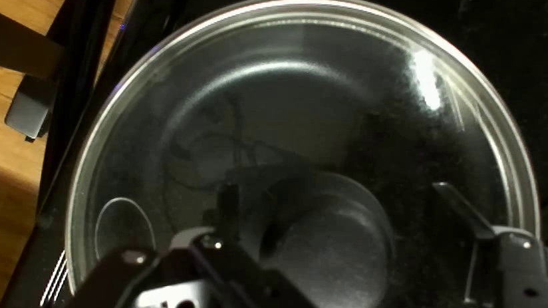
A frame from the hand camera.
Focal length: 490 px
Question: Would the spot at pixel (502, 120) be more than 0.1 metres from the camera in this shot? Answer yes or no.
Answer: yes

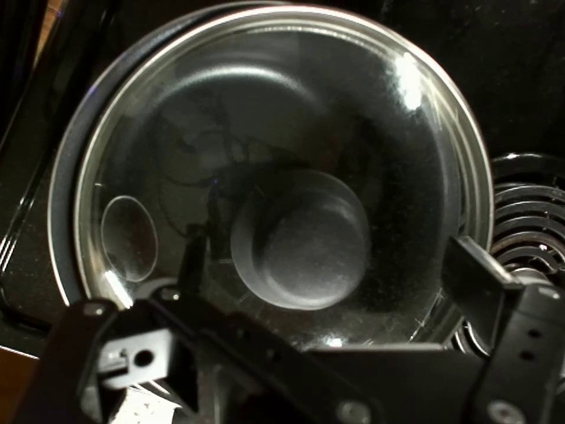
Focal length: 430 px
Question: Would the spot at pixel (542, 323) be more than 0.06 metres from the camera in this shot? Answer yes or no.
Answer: yes

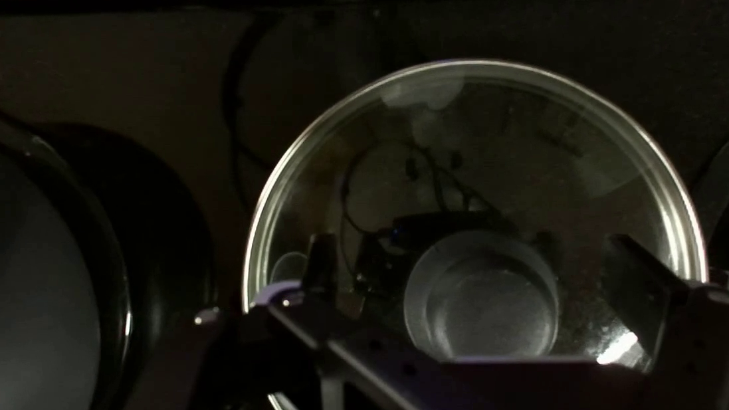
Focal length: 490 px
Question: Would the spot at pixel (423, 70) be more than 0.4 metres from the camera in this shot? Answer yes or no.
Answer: no

